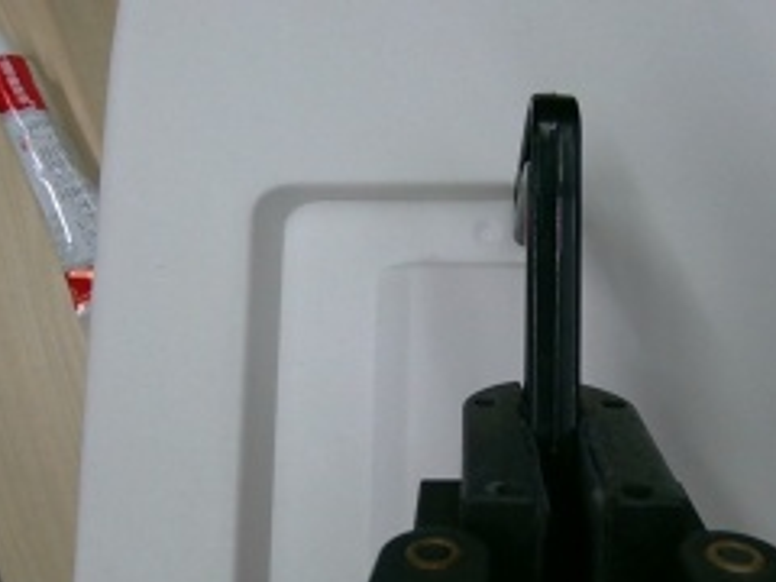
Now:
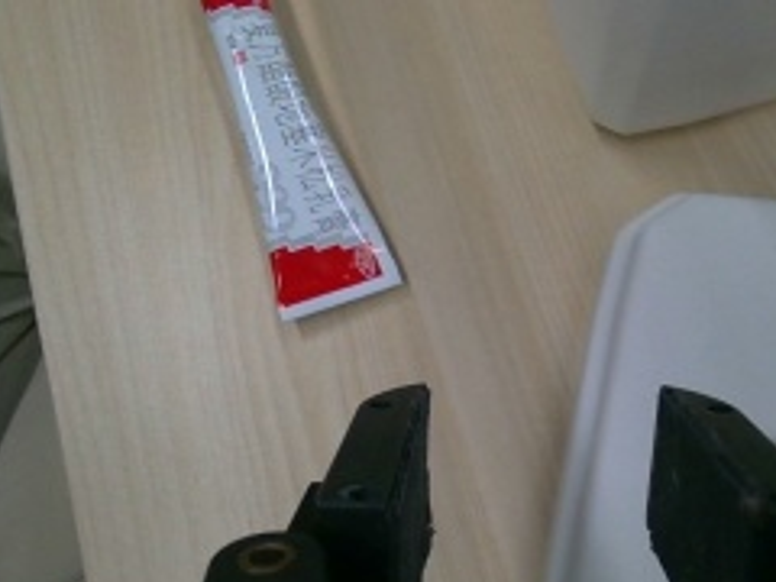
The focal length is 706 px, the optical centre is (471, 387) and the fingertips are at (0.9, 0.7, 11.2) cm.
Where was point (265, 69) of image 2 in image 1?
[44, 151]
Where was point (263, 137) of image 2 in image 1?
[53, 195]
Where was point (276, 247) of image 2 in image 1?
[69, 267]
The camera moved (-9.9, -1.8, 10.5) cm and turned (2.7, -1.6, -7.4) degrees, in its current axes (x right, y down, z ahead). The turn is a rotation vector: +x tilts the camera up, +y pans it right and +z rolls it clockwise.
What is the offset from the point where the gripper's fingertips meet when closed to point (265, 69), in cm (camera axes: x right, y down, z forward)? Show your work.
Match in image 1: (44, 151)
Lens distortion: small
With the camera's turn undone = (44, 151) rotated by (-2.7, 1.6, 7.4) degrees = (107, 141)
Parallax in x = 107 - 265 = -158 px
Pixels from centre = 107 - 471 = -364 px
Depth = (focal length * move right - pixels from centre * move ahead) / parallax = (706 * (-9.9) - (-364) * 10.5) / (-158) = (-6989.4 - (-3822)) / (-158) = -3167.4 / (-158) = 20.0 cm
Right of the camera = (x - centre x) * depth / focal length = (265 - 471) * 20.0 / 706 = -5.8 cm
Down from the camera = (y - centre y) * depth / focal length = (69 - 387) * 20.0 / 706 = -9.0 cm
Offset = (right, down, depth) - fingertips = (-5.8, -9.0, 20.0) - (0.9, 0.7, 11.2) = (-6.7, -9.7, 8.8) cm
Would the fingertips close on that exact spot? no
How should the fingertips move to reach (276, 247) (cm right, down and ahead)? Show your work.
Match in image 1: (69, 267)
Lens distortion: small
With the camera's turn undone = (69, 267) rotated by (-2.7, 1.6, 7.4) degrees = (114, 254)
Parallax in x = 114 - 276 = -162 px
Pixels from centre = 114 - 471 = -357 px
Depth = (focal length * move right - pixels from centre * move ahead) / parallax = (706 * (-9.9) - (-357) * 10.5) / (-162) = (-6989.4 - (-3748.5)) / (-162) = -3240.9 / (-162) = 20.0 cm
Right of the camera = (x - centre x) * depth / focal length = (276 - 471) * 20.0 / 706 = -5.5 cm
Down from the camera = (y - centre y) * depth / focal length = (247 - 387) * 20.0 / 706 = -4.0 cm
Offset = (right, down, depth) - fingertips = (-5.5, -4.0, 20.0) - (0.9, 0.7, 11.2) = (-6.4, -4.7, 8.8) cm
Would the fingertips close on that exact spot? no
